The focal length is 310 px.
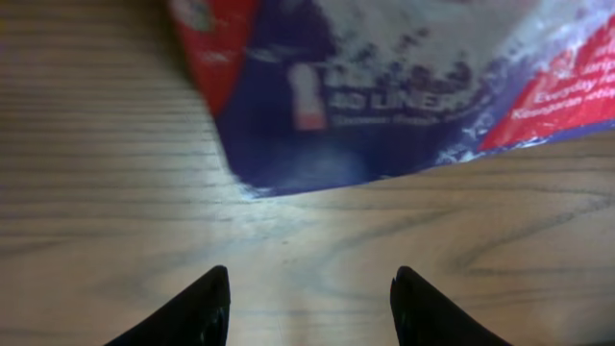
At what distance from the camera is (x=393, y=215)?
0.538ft

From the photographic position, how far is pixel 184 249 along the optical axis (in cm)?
15.9

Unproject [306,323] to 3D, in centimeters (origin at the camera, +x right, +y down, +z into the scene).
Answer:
(-0.3, 9.8, 20.3)

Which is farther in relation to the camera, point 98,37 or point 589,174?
point 589,174

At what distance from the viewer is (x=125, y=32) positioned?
106 millimetres

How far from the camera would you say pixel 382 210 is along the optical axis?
0.162 metres

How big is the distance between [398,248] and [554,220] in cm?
9.5

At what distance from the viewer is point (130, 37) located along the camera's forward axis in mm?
107

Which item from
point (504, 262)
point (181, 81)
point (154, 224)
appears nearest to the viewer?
point (181, 81)

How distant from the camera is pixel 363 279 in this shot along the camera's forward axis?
187mm

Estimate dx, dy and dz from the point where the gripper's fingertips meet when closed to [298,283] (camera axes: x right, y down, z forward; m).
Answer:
(-0.006, 0.030, 0.087)

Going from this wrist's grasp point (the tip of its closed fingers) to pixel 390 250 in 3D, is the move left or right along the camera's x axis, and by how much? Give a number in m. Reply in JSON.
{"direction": "right", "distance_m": 0.047}

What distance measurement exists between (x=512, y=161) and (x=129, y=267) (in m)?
0.203

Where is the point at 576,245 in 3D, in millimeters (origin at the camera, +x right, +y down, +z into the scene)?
(169, 46, 197)

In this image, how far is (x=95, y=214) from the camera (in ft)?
0.467

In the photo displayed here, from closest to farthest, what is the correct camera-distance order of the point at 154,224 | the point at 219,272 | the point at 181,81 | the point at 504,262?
the point at 219,272 → the point at 181,81 → the point at 154,224 → the point at 504,262

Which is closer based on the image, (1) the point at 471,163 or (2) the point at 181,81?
(2) the point at 181,81

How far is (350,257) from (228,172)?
0.277 ft

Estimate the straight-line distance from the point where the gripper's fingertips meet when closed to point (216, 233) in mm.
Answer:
76

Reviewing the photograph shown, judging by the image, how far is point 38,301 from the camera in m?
0.165

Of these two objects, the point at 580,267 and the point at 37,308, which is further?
the point at 580,267

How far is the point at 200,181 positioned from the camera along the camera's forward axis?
0.140m

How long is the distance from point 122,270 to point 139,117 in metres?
0.088

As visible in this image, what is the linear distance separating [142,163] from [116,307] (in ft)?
0.321

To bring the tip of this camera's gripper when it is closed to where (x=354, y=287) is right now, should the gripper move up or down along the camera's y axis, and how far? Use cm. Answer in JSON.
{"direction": "down", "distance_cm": 3.6}

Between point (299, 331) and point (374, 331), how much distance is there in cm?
5.3

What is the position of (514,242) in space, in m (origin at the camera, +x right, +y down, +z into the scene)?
(0.124, 0.042, 0.188)
